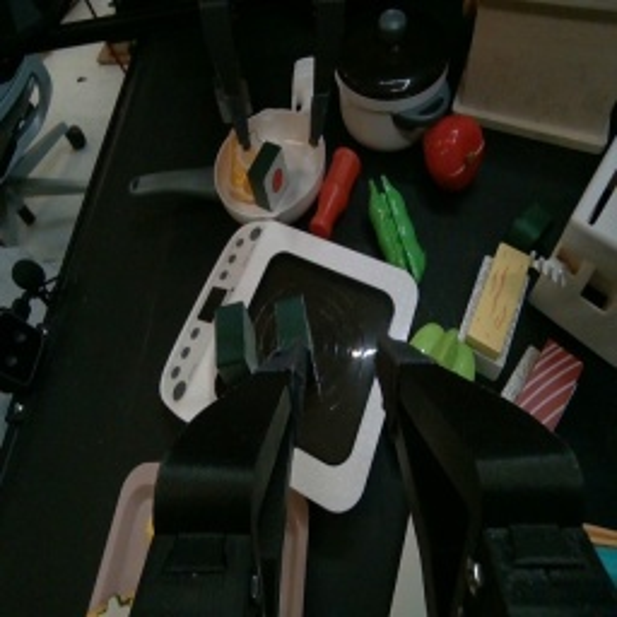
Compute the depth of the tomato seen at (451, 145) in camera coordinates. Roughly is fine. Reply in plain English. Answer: The camera sees the tomato seen at (451, 145) at a depth of 39 centimeters.
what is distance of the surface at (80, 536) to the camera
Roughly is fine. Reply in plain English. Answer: The surface at (80, 536) has a depth from the camera of 34 centimeters.
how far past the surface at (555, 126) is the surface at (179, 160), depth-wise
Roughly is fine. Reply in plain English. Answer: The surface at (179, 160) is farther from the camera than the surface at (555, 126) by 9 centimeters.
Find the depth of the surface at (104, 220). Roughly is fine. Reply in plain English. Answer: Judging by eye, the surface at (104, 220) is 49 centimeters from the camera.
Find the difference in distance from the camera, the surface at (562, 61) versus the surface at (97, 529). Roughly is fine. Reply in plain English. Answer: The depth offset of the surface at (562, 61) relative to the surface at (97, 529) is 6 centimeters.
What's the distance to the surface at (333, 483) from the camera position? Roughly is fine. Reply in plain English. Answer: The surface at (333, 483) has a depth from the camera of 29 centimeters.
